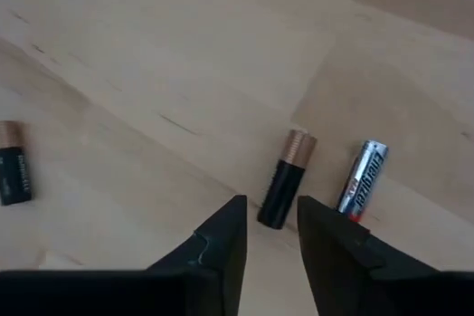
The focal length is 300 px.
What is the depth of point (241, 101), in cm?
15.4
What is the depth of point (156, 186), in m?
0.16
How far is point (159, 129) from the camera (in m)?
0.16
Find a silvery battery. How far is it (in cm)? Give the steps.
Location: (369, 162)
Opposite edges: (350, 174), (373, 184)
Apparent size = sqrt((373 - 350)^2 + (184 - 174)^2) = 25 px
True size ≈ 1.1 cm
Depth = focal length * true size / apparent size = 300 * 1.1 / 25 = 13.2 cm
